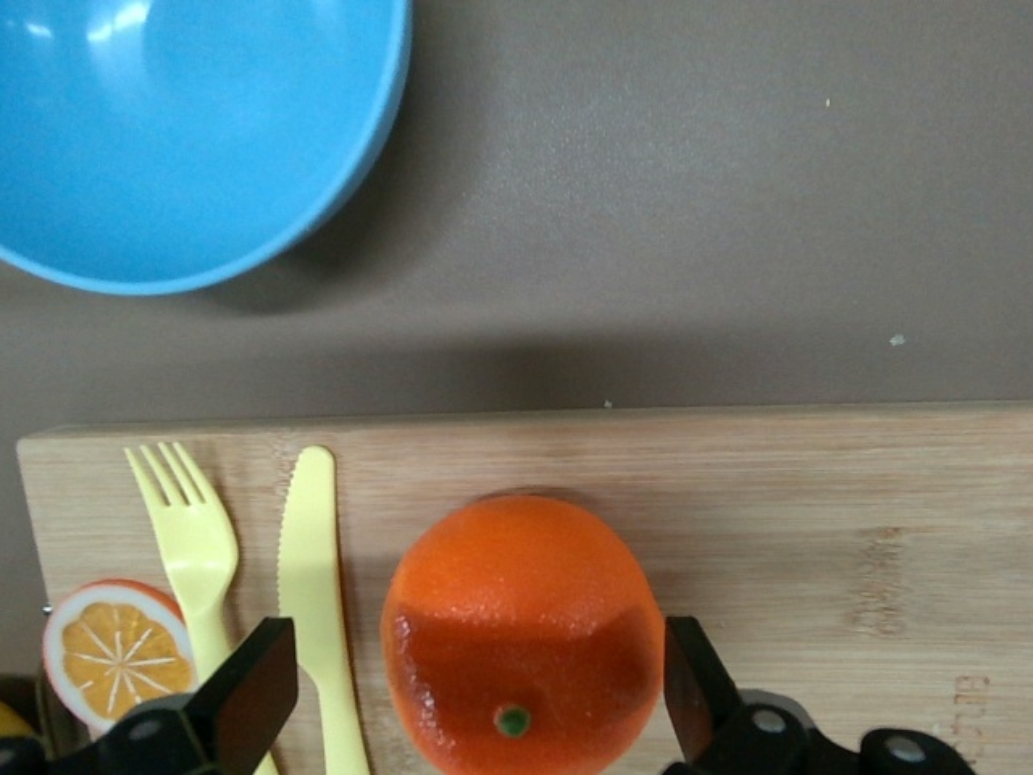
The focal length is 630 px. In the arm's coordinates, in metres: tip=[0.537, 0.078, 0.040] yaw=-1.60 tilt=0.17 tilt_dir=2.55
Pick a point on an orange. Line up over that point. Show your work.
Orange: pixel (522, 625)
Spot straight below the gripper: (482, 631)
Error right in the image ≈ 0.012 m
Error up in the image ≈ 0.011 m
Image right, in the arm's axes = (cos(yaw), sin(yaw)) = (cos(-1.60), sin(-1.60)) = (-0.029, -1.000)
Image up, in the arm's axes = (-sin(yaw), cos(yaw)) = (1.000, -0.029)
Move = error right · image right + error up · image up = 0.012 · (-0.029, -1.000) + 0.011 · (1.000, -0.029) = (0.011, -0.012) m
New position = tip + move = (0.537, 0.078) + (0.011, -0.012) = (0.548, 0.066) m
Distance to move = √(0.011² + (-0.012)²) = 0.016 m
Lined up to begin with (within 0.02 m)? 0.016 < 0.02, so yes
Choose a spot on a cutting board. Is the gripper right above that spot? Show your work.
Cutting board: pixel (844, 544)
Spot straight below the gripper: (482, 631)
Error right in the image ≈ 0.106 m
Error up in the image ≈ 0.009 m
Image right, in the arm's axes = (cos(yaw), sin(yaw)) = (cos(-1.60), sin(-1.60)) = (-0.029, -1.000)
Image up, in the arm's axes = (-sin(yaw), cos(yaw)) = (1.000, -0.029)
Move = error right · image right + error up · image up = 0.106 · (-0.029, -1.000) + 0.009 · (1.000, -0.029) = (0.006, -0.106) m
New position = tip + move = (0.537, 0.078) + (0.006, -0.106) = (0.543, -0.028) m
Distance to move = √(0.006² + (-0.106)²) = 0.106 m
Lined up (within 0.02 m)? 0.106 ≥ 0.02, so no
